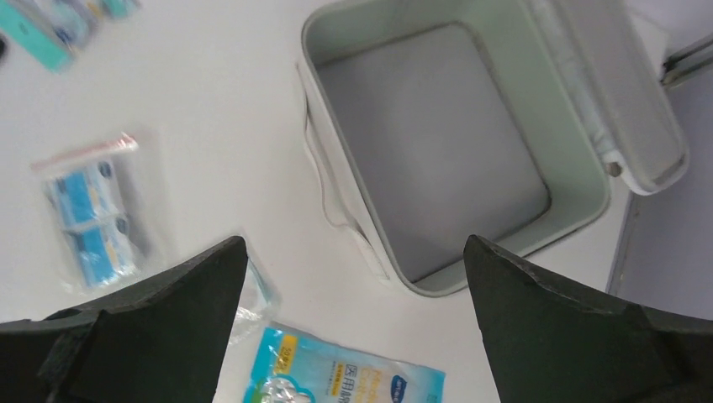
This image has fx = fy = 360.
I need to line up with the lid near x=620, y=102. How far sideways?
[A] 24.0 cm to the right [B] 24.0 cm to the left
Answer:
A
Please estimate how far the lid near x=620, y=102 lies ahead of the gripper tips along its pointing axis.
[A] 10.4 cm [B] 19.3 cm
Answer:
B
